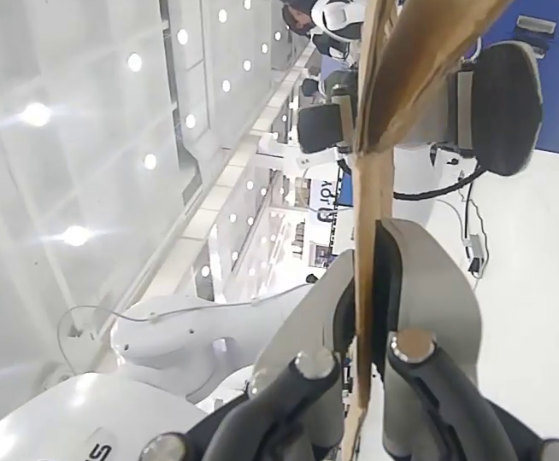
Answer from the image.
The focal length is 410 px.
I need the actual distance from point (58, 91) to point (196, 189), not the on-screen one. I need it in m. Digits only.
2.43
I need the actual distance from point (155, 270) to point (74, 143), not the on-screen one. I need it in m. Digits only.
1.92
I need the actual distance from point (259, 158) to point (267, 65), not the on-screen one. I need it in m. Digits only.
1.82
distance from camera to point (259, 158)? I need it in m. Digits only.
6.64
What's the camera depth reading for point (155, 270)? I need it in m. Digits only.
5.69
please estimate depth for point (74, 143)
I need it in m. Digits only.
4.43
